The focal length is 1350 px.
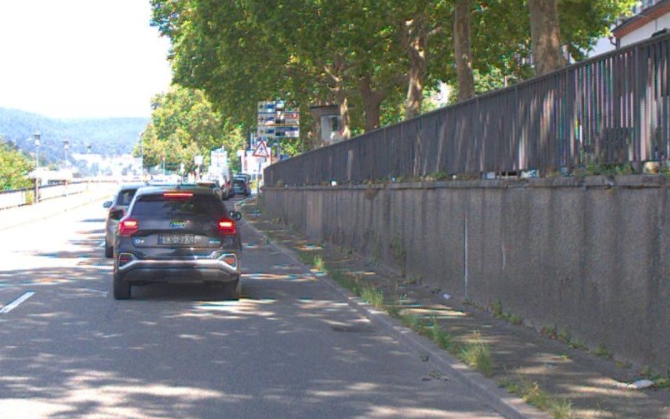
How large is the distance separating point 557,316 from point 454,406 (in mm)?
3293

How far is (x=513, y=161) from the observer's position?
15348 mm

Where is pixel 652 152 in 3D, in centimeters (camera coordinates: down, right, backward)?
(-43, 248, -1080)

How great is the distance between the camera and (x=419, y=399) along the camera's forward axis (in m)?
10.1

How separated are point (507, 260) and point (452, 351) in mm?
3227

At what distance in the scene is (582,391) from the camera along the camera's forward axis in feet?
31.5

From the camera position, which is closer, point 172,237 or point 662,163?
point 662,163

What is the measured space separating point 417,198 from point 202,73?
42.5 meters

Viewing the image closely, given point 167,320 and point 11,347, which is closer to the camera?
point 11,347

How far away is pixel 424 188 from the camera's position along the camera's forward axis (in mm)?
20092

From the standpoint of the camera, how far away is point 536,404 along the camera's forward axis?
909 centimetres

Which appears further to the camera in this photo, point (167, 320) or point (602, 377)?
point (167, 320)

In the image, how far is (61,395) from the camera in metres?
9.94

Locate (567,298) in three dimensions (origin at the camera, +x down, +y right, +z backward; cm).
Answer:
(77, 210, -1245)

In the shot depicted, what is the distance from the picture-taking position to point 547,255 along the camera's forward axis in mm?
13173

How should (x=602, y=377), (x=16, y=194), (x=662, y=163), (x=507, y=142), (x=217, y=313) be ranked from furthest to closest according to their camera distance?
(x=16, y=194) → (x=217, y=313) → (x=507, y=142) → (x=662, y=163) → (x=602, y=377)

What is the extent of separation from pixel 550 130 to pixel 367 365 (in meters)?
3.31

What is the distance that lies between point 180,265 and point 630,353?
8246 mm

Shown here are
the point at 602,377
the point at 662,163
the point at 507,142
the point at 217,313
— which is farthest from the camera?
the point at 217,313

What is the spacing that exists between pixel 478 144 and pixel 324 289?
4485mm

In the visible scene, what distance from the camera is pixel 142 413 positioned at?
30.2 feet

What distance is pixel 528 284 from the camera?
13973mm

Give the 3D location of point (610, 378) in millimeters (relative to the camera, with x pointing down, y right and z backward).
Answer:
(1187, 2017, -10151)
